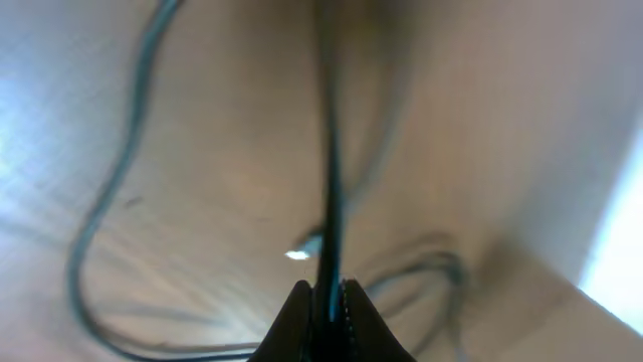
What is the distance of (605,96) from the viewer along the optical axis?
1.103 ft

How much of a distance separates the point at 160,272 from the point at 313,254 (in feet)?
0.355

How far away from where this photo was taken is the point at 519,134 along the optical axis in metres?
0.299

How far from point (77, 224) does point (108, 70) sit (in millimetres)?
78

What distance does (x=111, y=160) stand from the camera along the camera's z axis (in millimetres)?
147

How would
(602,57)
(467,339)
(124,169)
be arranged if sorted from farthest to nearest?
(467,339) > (602,57) > (124,169)

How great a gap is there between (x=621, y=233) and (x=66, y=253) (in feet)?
2.621

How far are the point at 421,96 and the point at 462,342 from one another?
1.868 feet

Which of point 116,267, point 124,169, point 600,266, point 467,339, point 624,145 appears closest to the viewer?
point 124,169

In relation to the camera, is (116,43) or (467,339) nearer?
(116,43)

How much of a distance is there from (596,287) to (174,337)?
926 millimetres

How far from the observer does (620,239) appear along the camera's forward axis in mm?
603

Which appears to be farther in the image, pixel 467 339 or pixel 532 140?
pixel 467 339

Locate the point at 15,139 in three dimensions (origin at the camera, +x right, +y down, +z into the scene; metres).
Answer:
(-0.121, -0.017, 0.127)

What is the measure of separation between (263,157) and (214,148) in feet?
0.092

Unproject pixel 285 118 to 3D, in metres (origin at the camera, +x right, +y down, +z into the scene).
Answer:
(-0.021, -0.035, 0.178)

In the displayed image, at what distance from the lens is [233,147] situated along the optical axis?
0.173m

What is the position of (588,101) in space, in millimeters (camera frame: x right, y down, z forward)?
(265, -81, 325)

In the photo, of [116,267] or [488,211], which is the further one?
[488,211]

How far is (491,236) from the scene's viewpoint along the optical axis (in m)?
0.399

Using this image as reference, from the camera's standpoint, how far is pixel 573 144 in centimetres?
36.4

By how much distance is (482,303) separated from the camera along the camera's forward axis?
0.533m

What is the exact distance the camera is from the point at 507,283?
53.9 centimetres
